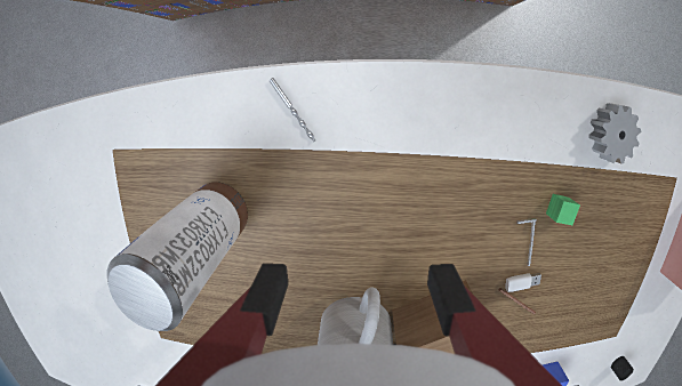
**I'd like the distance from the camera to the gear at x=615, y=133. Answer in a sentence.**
The depth is 21.7 centimetres.

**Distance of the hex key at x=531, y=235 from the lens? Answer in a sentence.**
That's 27.1 centimetres.

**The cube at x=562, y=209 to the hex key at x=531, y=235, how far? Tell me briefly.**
Close to 4.1 centimetres.

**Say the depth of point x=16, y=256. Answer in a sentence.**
The camera is 33.7 centimetres from point x=16, y=256.

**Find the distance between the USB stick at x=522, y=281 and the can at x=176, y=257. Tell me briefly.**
29.4 centimetres

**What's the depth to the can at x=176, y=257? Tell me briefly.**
Around 16.9 centimetres.

